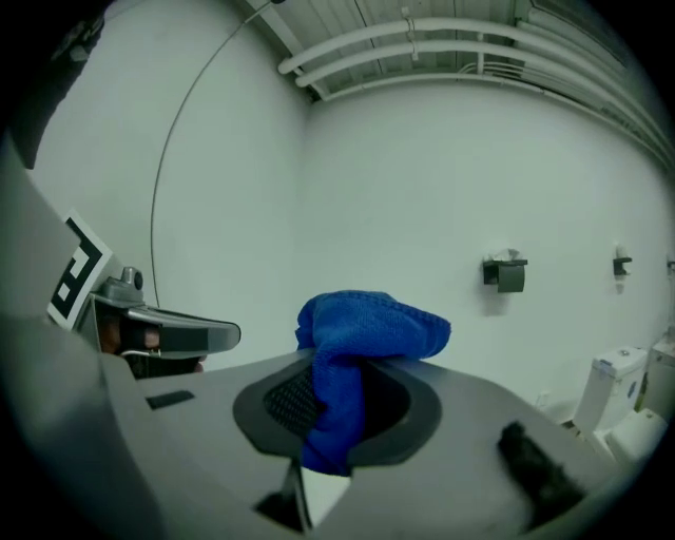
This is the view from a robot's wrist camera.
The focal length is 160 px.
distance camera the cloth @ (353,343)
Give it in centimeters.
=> 8.0 cm
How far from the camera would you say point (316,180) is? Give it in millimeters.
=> 964 mm
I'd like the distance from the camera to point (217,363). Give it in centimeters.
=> 52.4 cm
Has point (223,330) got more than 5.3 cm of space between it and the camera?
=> yes
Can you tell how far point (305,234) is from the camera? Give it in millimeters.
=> 959 mm
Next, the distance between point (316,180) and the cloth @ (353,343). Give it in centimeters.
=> 108.9 cm
